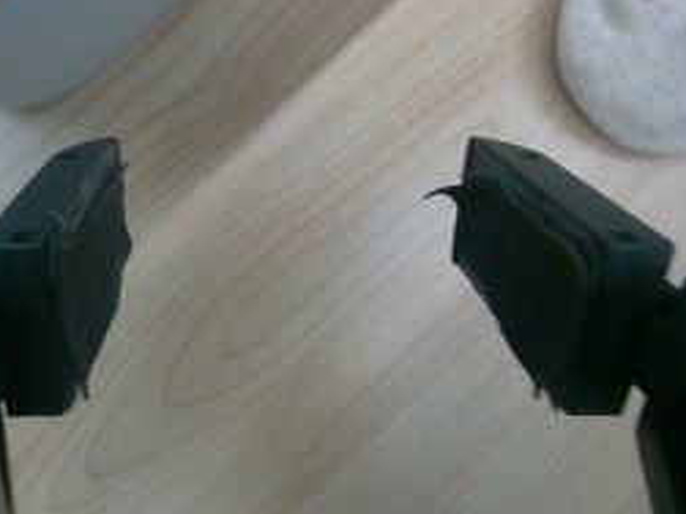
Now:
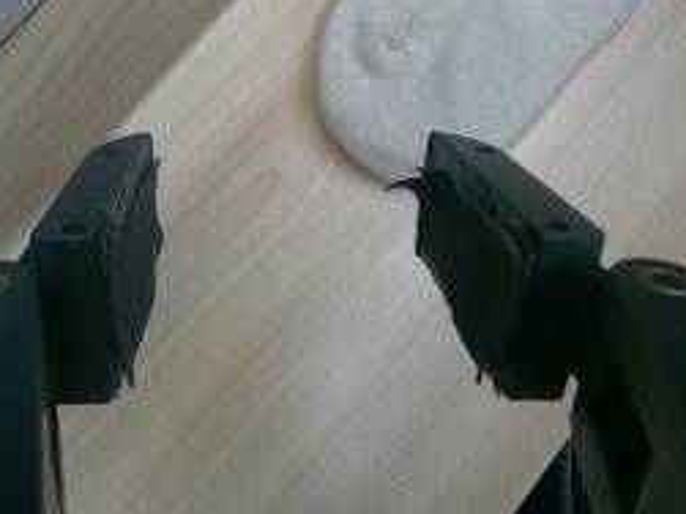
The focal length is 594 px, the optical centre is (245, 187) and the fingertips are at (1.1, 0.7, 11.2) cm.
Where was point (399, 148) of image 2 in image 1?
[646, 107]
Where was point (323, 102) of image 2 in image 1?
[563, 51]
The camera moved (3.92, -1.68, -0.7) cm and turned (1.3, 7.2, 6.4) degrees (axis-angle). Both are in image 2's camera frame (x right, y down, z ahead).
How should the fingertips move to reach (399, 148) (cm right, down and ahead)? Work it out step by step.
In image 1: (646, 107)
Lens distortion: small
With the camera's turn undone = (646, 107) rotated by (-1.3, -7.2, -6.4) degrees = (535, 89)
Disparity in x = 535 - 399 = 136 px
Pixels from centre = 535 - 245 = 290 px
Depth = (focal length * move right - pixels from centre * move ahead) / disparity = (594 * 3.92 - 290 * (-0.7)) / 136 = (2328.48 - (-203)) / 136 = 2531.48 / 136 = 18.6 cm
Right of the camera = (x - centre x) * depth / focal length = (399 - 245) * 18.6 / 594 = 4.8 cm
Down from the camera = (y - centre y) * depth / focal length = (148 - 187) * 18.6 / 594 = -1.2 cm
From the fingertips = (right, down, depth) - fingertips = (4.8, -1.2, 18.6) - (1.1, 0.7, 11.2) = (3.7, -1.9, 7.4) cm
Is that point where the fingertips would close? no
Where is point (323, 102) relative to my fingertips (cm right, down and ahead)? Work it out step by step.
In image 1: (563, 51)
Lens distortion: small
With the camera's turn undone = (563, 51) rotated by (-1.3, -7.2, -6.4) degrees = (456, 44)
Disparity in x = 456 - 323 = 133 px
Pixels from centre = 456 - 245 = 211 px
Depth = (focal length * move right - pixels from centre * move ahead) / disparity = (594 * 3.92 - 211 * (-0.7)) / 133 = (2328.48 - (-147.7)) / 133 = 2476.18 / 133 = 18.6 cm
Right of the camera = (x - centre x) * depth / focal length = (323 - 245) * 18.6 / 594 = 2.4 cm
Down from the camera = (y - centre y) * depth / focal length = (102 - 187) * 18.6 / 594 = -2.7 cm
From the fingertips = (right, down, depth) - fingertips = (2.4, -2.7, 18.6) - (1.1, 0.7, 11.2) = (1.3, -3.4, 7.4) cm
Is that point where the fingertips would close? no
